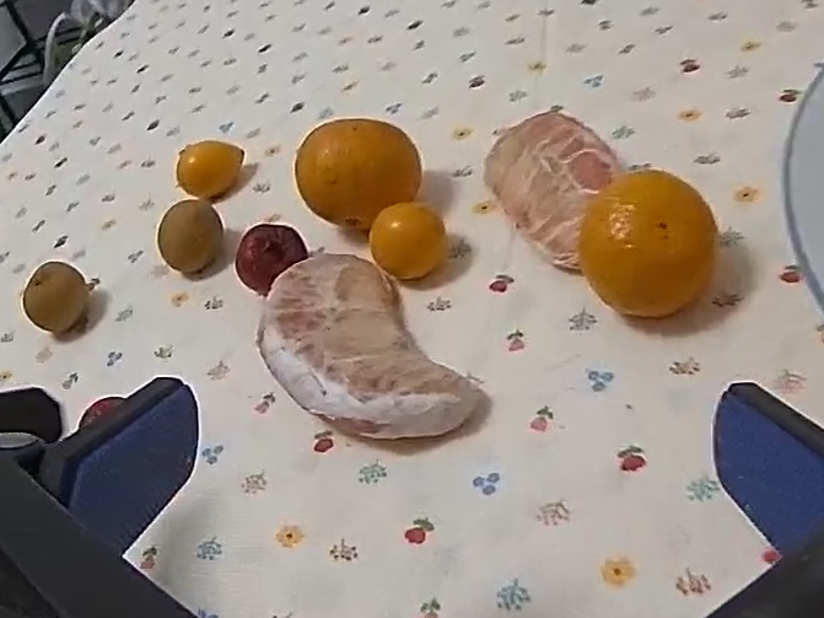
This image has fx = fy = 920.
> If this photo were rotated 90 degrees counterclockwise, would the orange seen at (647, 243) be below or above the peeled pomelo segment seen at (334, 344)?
above
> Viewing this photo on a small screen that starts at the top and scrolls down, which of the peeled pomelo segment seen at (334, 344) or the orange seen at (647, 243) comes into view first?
the orange
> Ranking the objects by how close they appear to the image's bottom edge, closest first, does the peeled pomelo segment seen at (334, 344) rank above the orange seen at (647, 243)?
yes
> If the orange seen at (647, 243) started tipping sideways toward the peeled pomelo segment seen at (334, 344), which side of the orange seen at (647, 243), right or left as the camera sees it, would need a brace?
left
